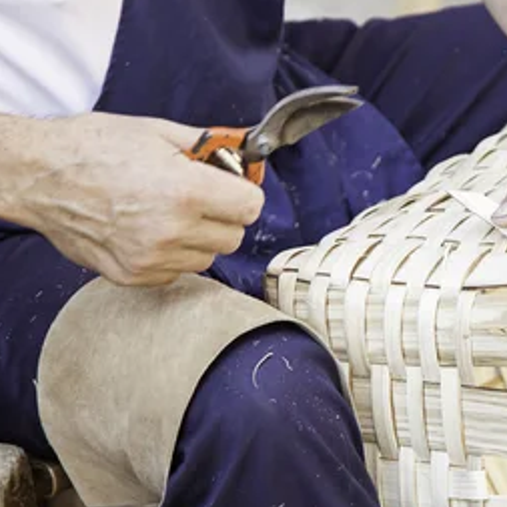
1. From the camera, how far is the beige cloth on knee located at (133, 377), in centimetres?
148.1 cm, roughly.
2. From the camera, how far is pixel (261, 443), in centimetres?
144.2 cm, roughly.
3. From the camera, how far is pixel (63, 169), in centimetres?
149.0 cm, roughly.
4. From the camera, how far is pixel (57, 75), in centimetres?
165.6 cm, roughly.
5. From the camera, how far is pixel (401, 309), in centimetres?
153.5 cm, roughly.
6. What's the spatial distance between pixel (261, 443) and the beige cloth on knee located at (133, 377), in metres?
Just about 0.101 m.
